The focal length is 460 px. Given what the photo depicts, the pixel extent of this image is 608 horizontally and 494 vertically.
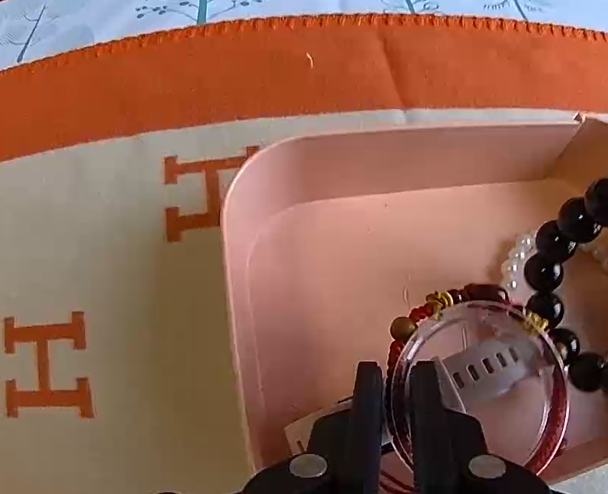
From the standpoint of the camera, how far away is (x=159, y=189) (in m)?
0.20

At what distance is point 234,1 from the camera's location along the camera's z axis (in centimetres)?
26.0

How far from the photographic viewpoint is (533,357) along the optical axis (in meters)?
0.12

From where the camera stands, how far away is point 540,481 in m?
0.07

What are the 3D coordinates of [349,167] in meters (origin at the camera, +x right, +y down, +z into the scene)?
(0.017, -0.031, 0.178)

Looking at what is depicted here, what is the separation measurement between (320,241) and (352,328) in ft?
0.12

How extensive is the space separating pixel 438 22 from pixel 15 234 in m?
0.26

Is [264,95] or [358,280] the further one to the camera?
[264,95]

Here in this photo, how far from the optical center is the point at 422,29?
0.808ft

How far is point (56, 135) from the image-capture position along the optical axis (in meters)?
0.22

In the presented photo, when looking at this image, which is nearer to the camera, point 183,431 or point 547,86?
point 183,431

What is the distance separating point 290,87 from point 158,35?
0.09 meters

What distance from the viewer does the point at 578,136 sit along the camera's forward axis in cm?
17.0

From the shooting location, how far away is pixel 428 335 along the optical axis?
0.407 ft

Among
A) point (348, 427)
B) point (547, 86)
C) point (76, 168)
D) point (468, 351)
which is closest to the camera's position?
point (348, 427)

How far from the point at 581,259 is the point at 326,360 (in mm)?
125

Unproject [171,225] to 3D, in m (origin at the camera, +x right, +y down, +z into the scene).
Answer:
(-0.058, -0.009, 0.196)

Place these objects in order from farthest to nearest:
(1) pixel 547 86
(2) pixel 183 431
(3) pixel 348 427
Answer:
(1) pixel 547 86 → (2) pixel 183 431 → (3) pixel 348 427

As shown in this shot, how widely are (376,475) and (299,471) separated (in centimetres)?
1.4

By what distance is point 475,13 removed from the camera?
0.851ft

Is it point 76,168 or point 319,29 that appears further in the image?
point 319,29

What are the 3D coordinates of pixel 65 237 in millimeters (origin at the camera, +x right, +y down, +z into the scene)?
(-112, -5, 195)
